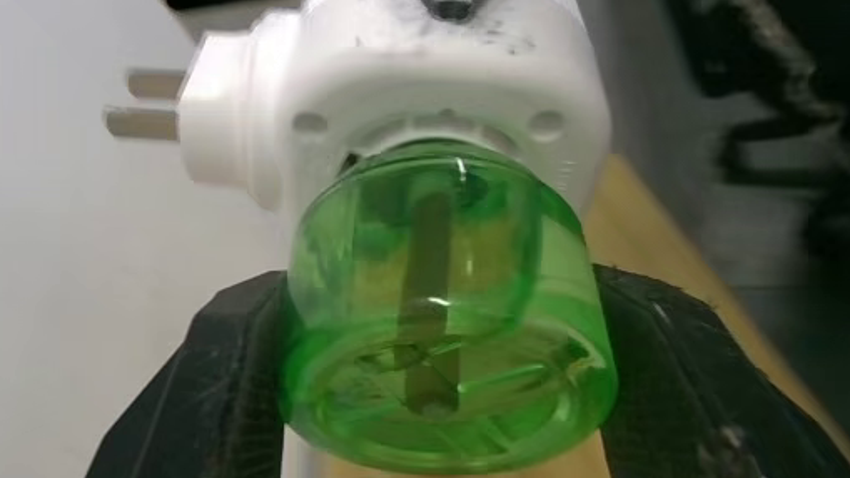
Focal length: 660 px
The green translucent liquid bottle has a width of 3.8 centimetres.
